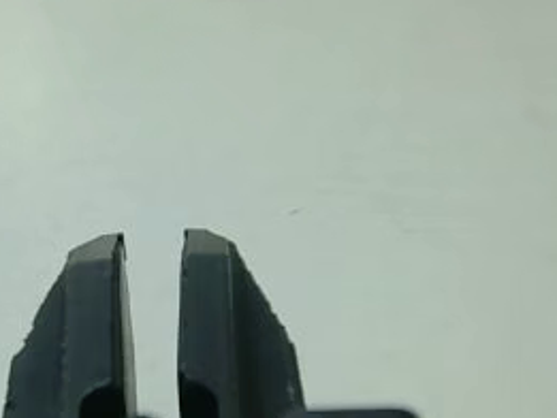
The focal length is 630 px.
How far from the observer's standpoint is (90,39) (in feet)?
1.744

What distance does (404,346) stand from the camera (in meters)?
0.219

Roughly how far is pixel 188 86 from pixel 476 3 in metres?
0.241

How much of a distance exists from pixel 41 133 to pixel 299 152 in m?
0.160

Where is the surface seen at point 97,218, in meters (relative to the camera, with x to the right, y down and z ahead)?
(-0.086, 0.004, 0.294)

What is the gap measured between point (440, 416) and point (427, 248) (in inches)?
3.37

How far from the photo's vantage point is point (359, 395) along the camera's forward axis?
0.200 metres

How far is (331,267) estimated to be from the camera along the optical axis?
257 millimetres

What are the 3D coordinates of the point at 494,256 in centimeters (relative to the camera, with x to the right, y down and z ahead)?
(8.1, 1.9, 26.0)

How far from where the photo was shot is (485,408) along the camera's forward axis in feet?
0.646

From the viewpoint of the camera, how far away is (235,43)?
0.496m

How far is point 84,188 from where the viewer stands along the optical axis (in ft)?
1.043

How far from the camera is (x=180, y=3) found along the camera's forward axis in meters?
0.602

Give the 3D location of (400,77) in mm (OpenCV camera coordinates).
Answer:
(72, -79, 419)

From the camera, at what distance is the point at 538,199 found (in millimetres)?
294
